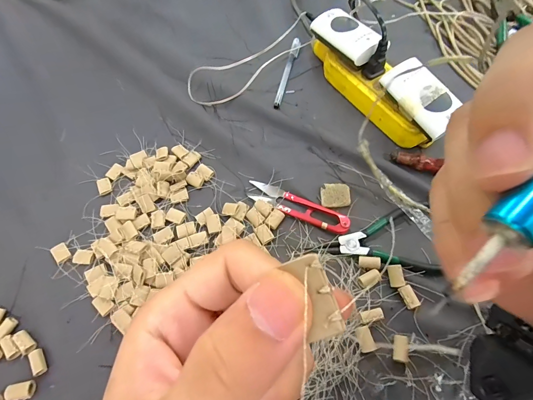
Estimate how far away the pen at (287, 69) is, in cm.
42.0
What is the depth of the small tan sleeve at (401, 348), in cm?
25.6
